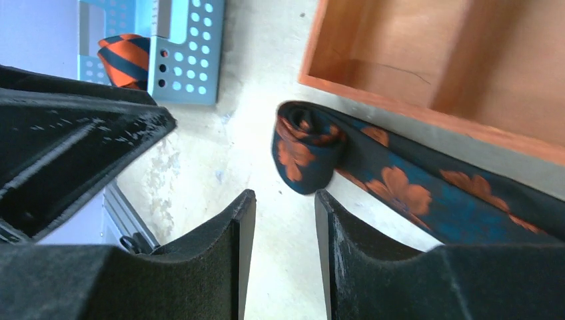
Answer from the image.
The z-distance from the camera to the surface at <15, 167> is 11.6cm.
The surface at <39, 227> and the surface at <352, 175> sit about 18.3cm from each other.
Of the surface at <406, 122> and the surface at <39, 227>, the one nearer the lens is the surface at <39, 227>.
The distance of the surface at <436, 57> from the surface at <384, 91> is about 3.8cm.
